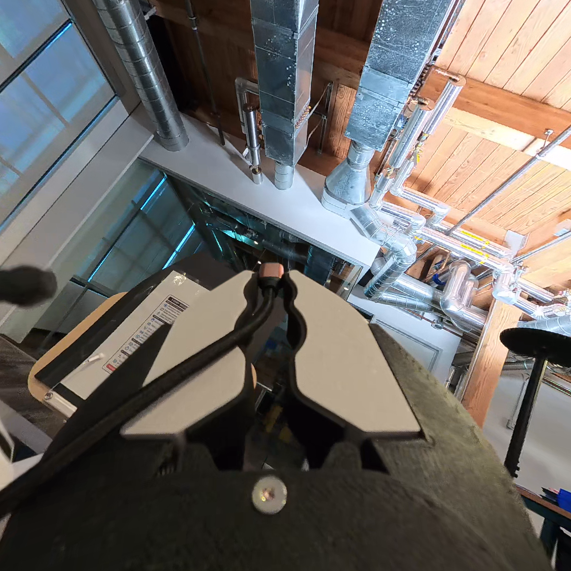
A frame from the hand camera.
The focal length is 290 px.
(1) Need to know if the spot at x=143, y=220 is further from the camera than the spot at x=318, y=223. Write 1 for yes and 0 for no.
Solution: 1
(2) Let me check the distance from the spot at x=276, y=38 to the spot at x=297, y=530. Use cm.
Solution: Looks like 230 centimetres.
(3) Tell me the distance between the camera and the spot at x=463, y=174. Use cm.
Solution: I'd say 284 centimetres.
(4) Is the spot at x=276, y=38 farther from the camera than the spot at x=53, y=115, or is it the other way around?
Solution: The spot at x=53, y=115, I'd say.
